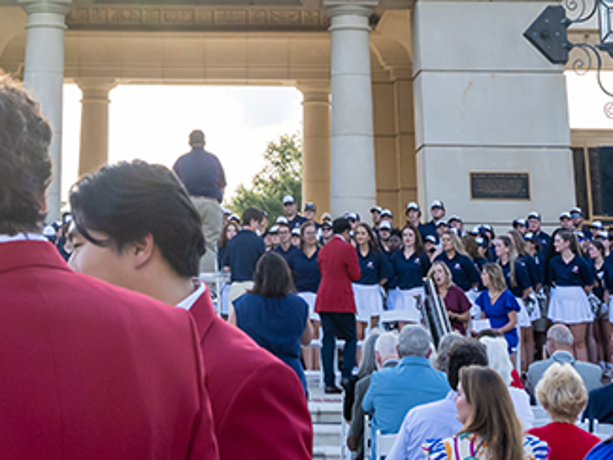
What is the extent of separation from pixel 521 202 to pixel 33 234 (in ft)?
57.7

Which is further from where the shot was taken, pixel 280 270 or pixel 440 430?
pixel 280 270

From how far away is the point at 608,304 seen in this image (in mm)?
15502

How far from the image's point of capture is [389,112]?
24.7m

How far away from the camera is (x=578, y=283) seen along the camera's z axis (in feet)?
51.0

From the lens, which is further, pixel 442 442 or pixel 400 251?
pixel 400 251

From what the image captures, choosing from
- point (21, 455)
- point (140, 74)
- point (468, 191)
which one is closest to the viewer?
point (21, 455)

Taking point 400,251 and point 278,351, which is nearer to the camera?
point 278,351

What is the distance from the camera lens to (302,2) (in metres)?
19.3

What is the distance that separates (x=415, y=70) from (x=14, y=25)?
938cm

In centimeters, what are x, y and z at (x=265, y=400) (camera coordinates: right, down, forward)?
(-10, 38, 222)

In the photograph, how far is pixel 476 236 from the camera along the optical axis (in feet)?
54.5

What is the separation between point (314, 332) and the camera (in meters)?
14.9

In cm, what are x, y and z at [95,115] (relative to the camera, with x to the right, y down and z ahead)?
(-556, -299, 2459)

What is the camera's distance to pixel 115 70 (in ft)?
80.1

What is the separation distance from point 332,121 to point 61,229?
7.47 metres

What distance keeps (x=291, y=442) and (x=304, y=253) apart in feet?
40.2

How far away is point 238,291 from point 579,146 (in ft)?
60.0

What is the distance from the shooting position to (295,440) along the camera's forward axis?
7.36 feet

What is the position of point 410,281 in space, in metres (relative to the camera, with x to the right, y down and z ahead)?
(1.54, 0.76, 15.25)

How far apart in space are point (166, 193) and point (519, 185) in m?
17.1

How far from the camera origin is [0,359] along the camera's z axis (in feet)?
5.51

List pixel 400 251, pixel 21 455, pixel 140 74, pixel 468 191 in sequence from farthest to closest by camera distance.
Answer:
pixel 140 74, pixel 468 191, pixel 400 251, pixel 21 455
